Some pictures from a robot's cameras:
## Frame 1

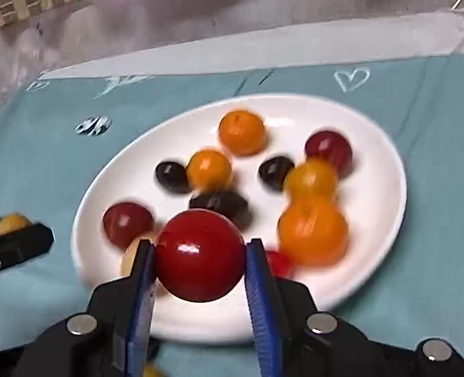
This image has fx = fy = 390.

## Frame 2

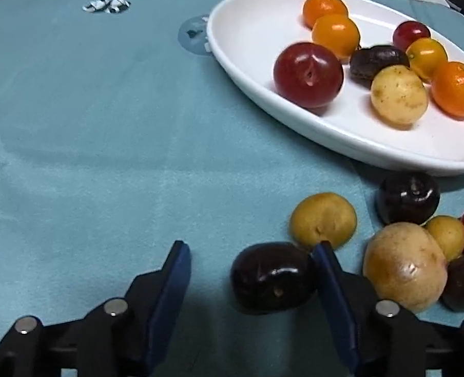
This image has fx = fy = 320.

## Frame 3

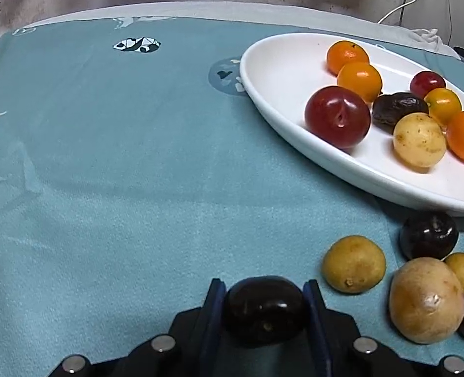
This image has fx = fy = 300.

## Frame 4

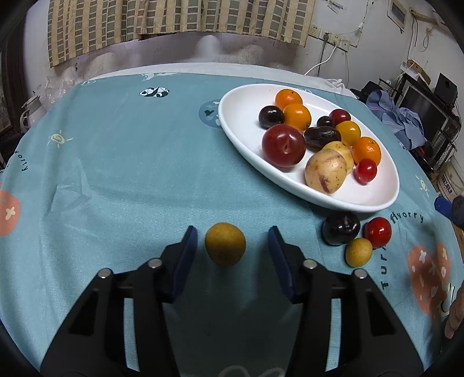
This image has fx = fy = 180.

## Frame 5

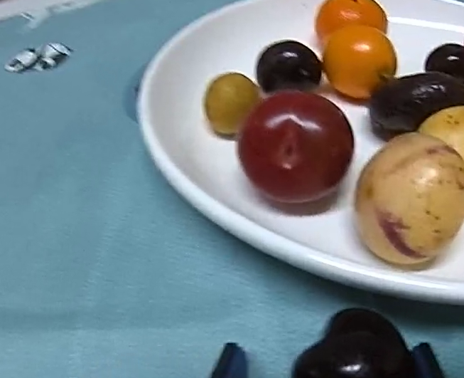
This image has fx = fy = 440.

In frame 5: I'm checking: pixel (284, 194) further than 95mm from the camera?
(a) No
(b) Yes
b
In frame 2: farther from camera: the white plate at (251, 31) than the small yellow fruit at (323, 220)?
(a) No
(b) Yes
b
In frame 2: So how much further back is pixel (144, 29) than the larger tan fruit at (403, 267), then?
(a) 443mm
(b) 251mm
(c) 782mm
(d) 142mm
d
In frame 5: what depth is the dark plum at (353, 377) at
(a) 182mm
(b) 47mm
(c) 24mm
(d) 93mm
d
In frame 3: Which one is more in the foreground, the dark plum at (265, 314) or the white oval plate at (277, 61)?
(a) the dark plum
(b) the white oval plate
a
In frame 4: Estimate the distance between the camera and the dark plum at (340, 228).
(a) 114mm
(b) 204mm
a
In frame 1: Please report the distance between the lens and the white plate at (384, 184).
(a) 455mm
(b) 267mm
b
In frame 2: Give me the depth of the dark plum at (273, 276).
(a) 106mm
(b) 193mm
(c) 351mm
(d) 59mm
a
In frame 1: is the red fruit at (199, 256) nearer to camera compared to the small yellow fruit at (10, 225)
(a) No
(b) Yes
b
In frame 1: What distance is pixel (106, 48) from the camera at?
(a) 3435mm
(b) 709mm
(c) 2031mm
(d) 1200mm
d
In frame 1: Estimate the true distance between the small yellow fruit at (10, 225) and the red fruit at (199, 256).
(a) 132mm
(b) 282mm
a
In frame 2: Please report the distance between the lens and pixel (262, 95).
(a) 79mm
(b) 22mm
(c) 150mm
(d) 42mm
c
